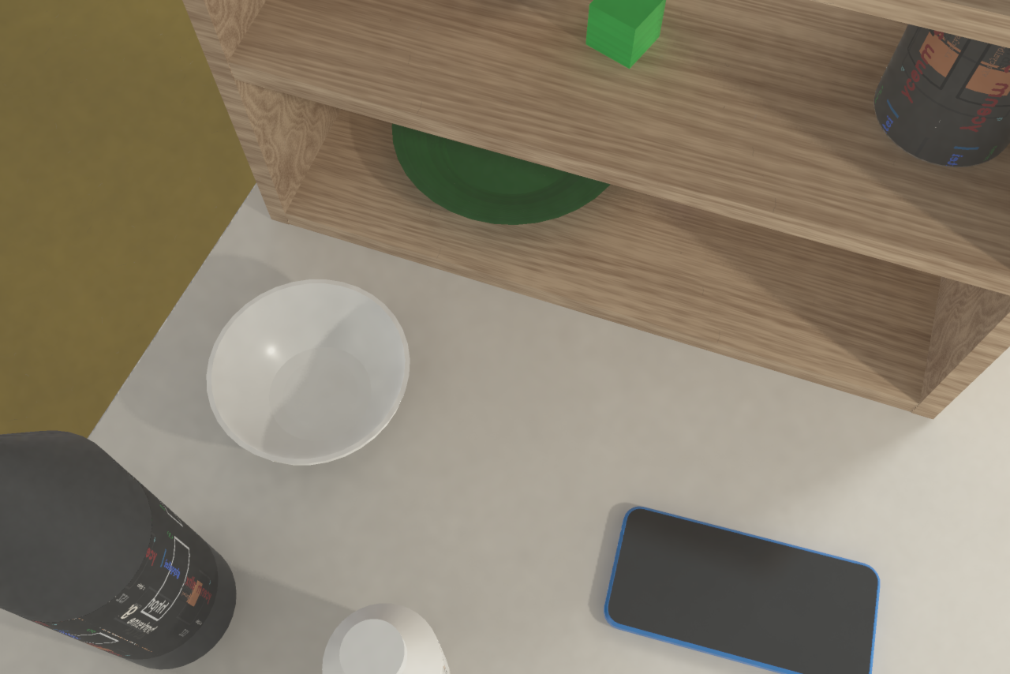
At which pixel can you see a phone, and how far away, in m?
(742, 596), 0.564 m

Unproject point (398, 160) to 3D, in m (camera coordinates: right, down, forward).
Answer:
(-0.074, -0.123, 0.673)

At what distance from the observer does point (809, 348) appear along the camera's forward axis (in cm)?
62.9

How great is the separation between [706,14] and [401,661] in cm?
39.1

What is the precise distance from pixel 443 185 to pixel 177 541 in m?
0.31

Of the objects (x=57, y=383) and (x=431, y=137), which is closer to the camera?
(x=431, y=137)

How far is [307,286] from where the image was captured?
0.62m

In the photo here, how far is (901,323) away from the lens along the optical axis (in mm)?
637

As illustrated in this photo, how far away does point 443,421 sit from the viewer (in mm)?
623

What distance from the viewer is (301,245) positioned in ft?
2.24

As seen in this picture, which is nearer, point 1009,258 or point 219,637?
point 1009,258

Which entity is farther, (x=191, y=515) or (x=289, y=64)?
(x=191, y=515)

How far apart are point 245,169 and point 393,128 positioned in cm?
92.2

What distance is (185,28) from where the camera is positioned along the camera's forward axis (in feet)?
5.49

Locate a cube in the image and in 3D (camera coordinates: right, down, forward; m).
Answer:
(624, 28), at (0.064, -0.166, 0.517)

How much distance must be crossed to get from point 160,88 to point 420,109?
1.24 meters

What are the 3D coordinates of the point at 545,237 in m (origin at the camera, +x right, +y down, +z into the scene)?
(0.028, -0.069, 0.669)

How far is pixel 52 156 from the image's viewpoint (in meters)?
1.55

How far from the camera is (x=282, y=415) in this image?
62.1 centimetres
